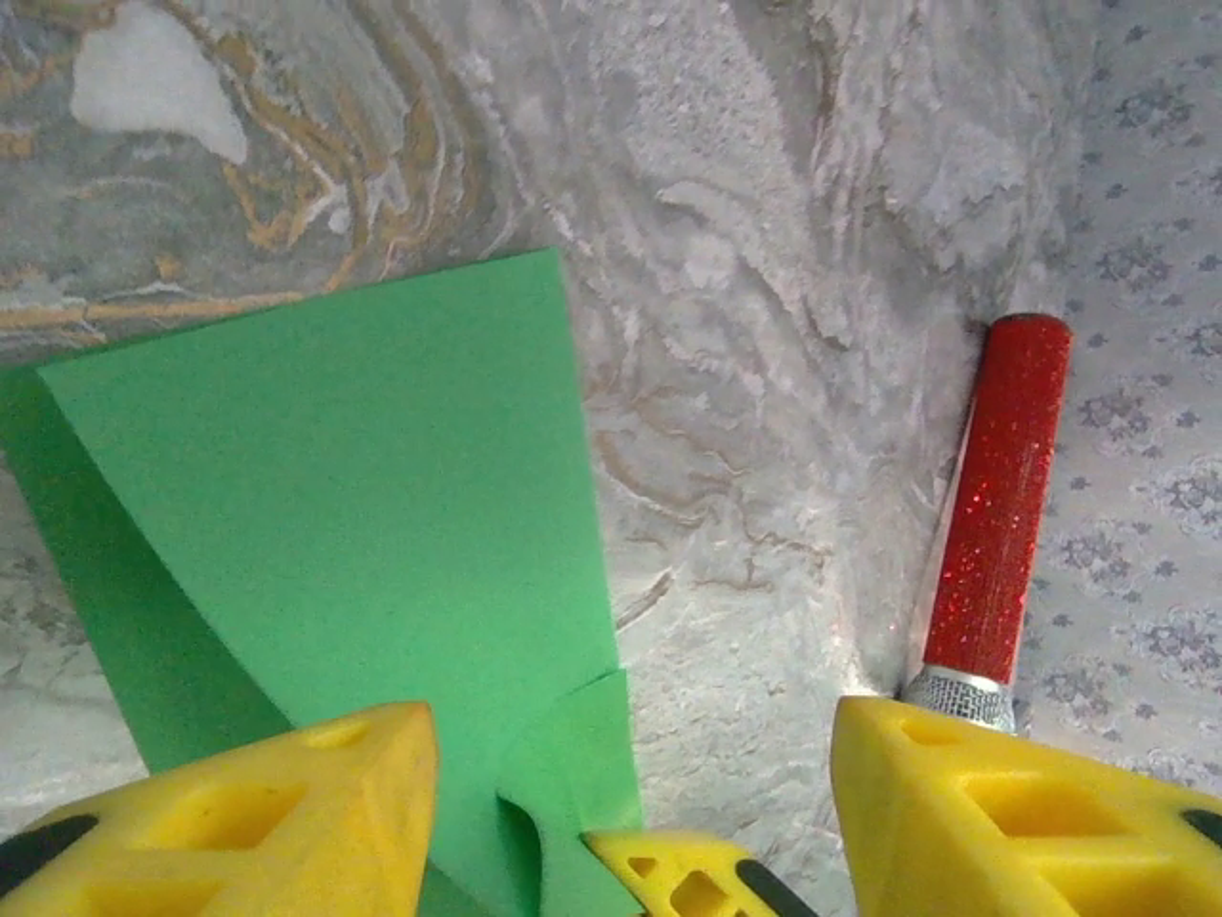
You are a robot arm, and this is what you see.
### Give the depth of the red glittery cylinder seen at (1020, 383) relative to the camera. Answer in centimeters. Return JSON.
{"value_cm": 37.0}

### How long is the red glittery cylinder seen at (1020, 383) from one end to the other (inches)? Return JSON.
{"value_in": 7.1}

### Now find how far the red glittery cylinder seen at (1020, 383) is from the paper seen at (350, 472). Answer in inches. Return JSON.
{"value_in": 13.7}

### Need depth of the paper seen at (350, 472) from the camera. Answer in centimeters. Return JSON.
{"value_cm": 12.8}

